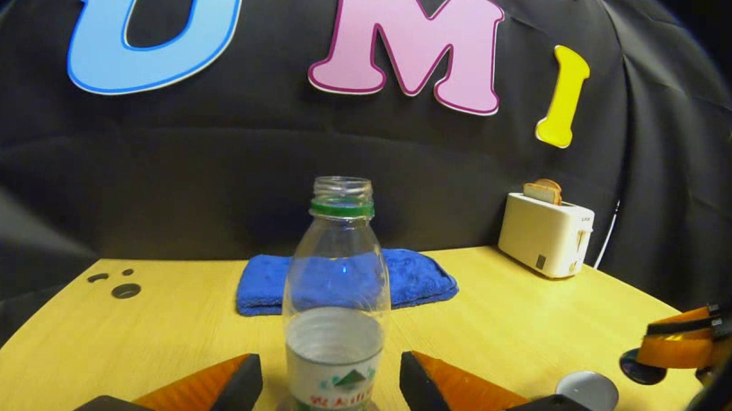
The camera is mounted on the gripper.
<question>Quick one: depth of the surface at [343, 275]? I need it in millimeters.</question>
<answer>It's 138 mm away.</answer>
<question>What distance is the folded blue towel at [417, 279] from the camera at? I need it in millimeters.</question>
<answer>436 mm or so.</answer>
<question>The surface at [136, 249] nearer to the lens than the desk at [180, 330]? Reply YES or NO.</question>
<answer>NO</answer>
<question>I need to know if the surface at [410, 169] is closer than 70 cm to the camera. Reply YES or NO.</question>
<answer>YES</answer>
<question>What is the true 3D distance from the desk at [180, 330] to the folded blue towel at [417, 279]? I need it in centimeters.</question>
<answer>About 35.6 cm.</answer>
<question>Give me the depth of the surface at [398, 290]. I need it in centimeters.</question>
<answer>Maybe 40.7 cm.</answer>
